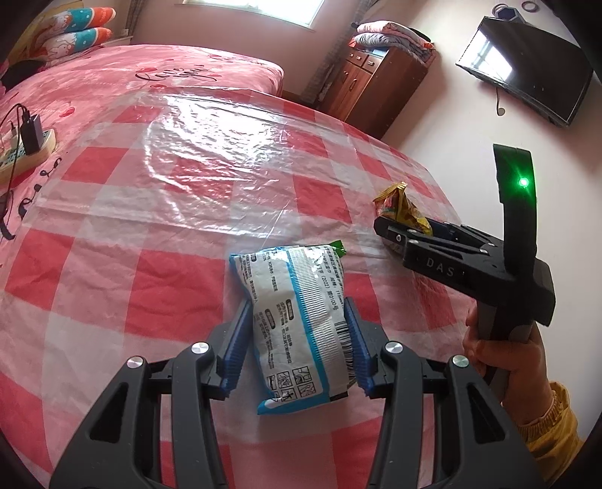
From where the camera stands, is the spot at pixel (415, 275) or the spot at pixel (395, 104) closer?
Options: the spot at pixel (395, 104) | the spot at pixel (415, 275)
the spot at pixel (415, 275)
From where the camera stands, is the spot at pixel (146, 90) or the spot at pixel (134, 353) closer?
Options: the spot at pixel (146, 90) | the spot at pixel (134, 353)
the spot at pixel (134, 353)
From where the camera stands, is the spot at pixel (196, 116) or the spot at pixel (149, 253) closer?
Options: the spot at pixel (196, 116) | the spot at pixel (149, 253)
the spot at pixel (149, 253)
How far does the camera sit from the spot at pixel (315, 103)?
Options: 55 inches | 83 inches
83 inches
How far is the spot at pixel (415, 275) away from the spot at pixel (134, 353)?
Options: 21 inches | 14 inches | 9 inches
9 inches
